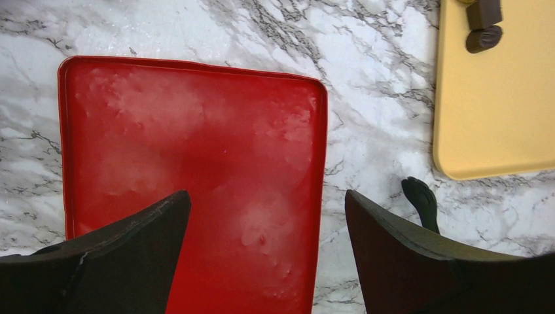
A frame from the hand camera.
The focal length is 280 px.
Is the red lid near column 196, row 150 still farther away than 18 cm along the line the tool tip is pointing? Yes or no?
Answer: no
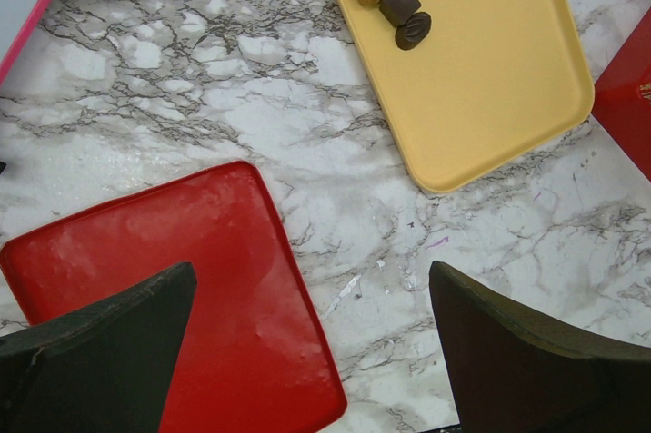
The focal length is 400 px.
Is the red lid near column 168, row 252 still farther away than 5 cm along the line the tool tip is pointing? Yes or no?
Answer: yes
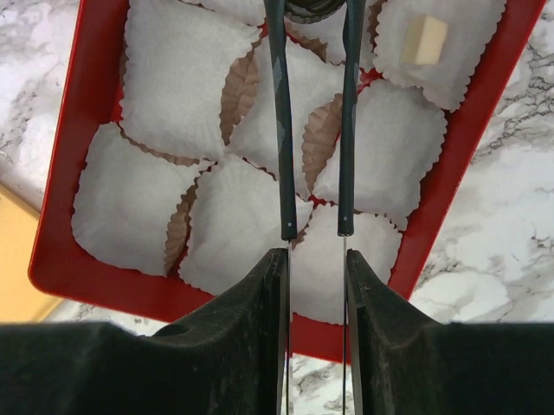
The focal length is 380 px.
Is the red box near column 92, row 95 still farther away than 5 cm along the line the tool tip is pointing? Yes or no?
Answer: yes
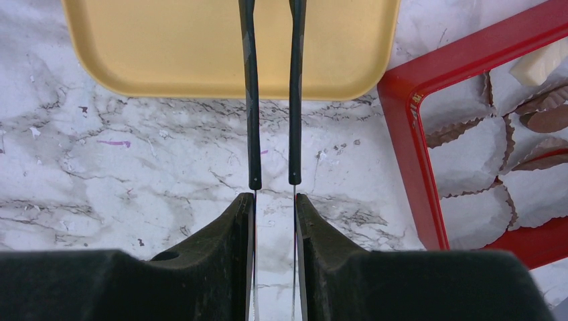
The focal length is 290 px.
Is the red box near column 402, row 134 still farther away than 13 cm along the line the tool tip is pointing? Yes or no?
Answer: no
